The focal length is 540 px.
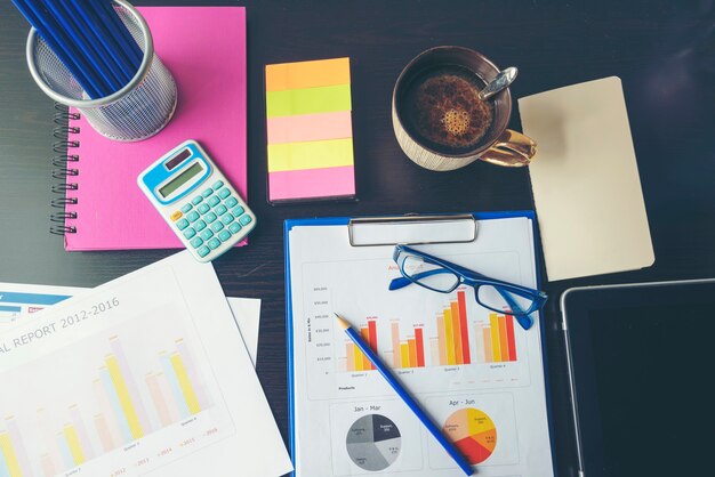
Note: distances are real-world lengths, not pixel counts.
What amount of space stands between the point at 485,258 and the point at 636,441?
24 centimetres

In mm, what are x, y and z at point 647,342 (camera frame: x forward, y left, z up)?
(556, -301, -109)

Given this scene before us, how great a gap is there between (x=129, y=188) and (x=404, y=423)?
1.31 ft

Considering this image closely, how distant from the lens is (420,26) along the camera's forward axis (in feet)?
2.13

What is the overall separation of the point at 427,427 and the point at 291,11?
504 mm

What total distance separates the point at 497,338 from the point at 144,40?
1.58 ft

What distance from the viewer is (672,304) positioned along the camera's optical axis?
1.86 ft

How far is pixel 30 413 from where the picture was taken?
563mm

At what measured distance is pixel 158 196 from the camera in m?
0.59

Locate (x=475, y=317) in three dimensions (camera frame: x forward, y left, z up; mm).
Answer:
(599, -132, -89)

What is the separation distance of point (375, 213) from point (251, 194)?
14 cm

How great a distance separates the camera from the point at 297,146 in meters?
0.60

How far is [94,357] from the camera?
0.57 meters

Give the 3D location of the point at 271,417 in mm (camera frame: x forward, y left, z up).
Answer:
(577, 93, -193)

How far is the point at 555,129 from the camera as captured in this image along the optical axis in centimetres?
63

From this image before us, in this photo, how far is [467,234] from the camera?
2.00 feet

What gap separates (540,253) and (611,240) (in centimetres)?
8

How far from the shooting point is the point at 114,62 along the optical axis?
20.1 inches
